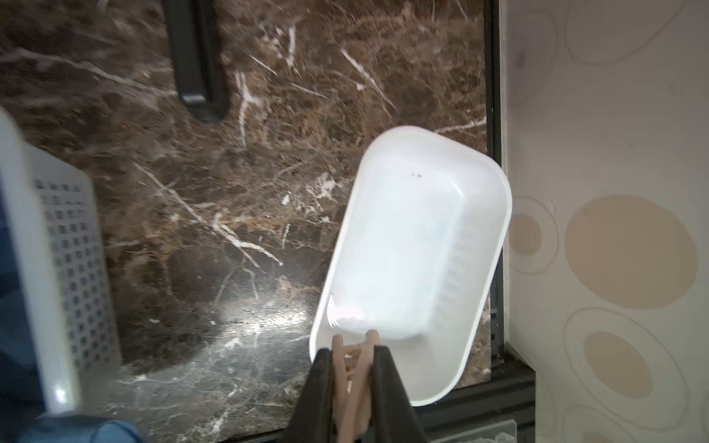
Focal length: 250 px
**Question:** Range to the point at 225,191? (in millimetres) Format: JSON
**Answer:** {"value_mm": 263}

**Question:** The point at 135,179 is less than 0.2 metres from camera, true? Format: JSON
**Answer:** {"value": false}

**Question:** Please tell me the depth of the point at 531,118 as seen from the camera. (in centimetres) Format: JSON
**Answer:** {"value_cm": 33.0}

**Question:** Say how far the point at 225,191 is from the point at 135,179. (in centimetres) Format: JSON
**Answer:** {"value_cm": 8.3}

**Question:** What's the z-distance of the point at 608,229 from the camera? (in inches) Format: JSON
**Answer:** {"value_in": 10.1}

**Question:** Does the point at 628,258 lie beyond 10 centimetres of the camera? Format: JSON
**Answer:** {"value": true}

